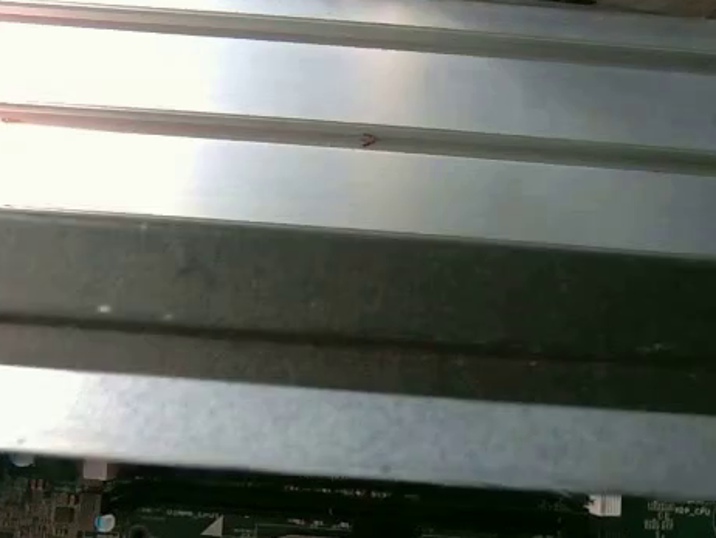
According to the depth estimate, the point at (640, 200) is 229 mm from the camera.
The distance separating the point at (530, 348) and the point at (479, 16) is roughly 221 mm.
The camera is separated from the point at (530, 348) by 47 mm.
